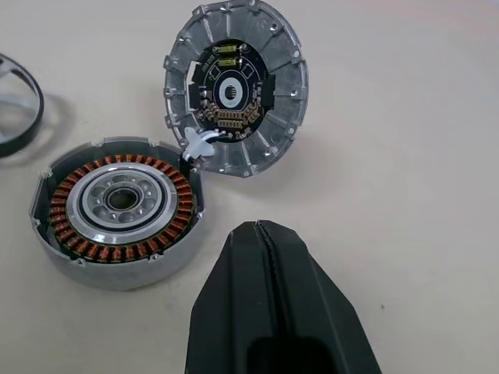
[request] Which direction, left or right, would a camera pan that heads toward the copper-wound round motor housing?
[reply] left
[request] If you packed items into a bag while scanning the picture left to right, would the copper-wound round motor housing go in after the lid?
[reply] no
